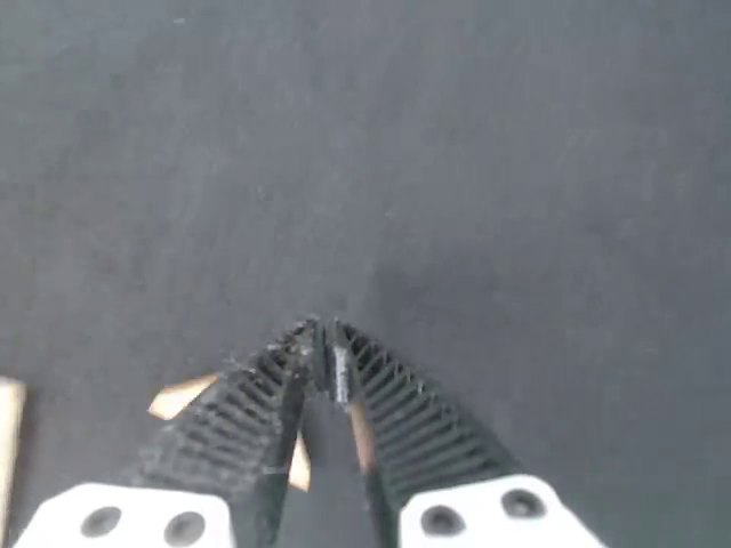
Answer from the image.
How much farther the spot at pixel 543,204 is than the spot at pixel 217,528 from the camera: 82 millimeters.
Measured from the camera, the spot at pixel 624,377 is 163 millimeters away.
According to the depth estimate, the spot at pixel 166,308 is 147 millimeters from the camera.
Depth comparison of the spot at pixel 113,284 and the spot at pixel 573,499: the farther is the spot at pixel 573,499.
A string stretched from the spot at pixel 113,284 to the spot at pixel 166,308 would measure 16 millimeters.
